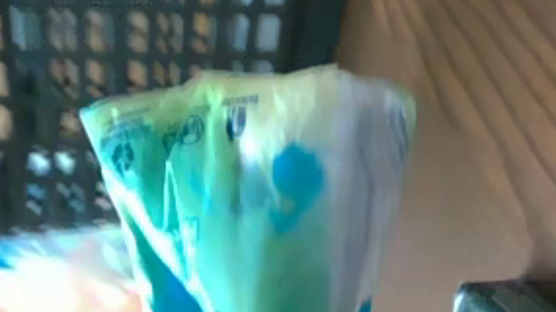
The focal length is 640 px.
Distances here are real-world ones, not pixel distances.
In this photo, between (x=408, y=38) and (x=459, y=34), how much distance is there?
5.6cm

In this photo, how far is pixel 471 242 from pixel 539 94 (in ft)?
0.24

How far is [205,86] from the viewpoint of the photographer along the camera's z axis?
3.66 inches

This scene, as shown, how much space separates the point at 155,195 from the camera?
0.10 meters

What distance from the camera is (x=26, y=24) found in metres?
0.39

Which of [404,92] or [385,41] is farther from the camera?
[385,41]

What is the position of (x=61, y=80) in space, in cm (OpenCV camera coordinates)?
(-14.5, -5.0, 42.1)

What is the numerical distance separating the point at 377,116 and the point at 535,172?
161mm

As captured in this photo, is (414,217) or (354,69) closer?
(414,217)

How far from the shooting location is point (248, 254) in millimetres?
80

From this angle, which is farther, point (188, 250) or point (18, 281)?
point (18, 281)

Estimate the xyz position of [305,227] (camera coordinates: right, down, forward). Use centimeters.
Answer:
(0.3, 0.9, 8.0)

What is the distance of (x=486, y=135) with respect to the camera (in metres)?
0.26

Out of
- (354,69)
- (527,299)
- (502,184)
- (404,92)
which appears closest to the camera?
(527,299)

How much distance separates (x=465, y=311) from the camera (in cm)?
22.3

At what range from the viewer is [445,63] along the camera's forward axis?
0.29 m

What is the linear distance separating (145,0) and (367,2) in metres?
0.14

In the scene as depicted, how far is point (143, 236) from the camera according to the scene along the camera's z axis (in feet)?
0.33

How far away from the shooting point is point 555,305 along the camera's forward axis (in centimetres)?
21.4

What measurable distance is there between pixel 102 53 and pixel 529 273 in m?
0.30

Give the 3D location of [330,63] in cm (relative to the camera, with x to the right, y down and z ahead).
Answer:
(3.9, -6.9, 47.3)

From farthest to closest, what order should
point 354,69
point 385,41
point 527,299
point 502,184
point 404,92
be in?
point 354,69
point 385,41
point 404,92
point 502,184
point 527,299

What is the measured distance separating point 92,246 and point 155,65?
770 mm
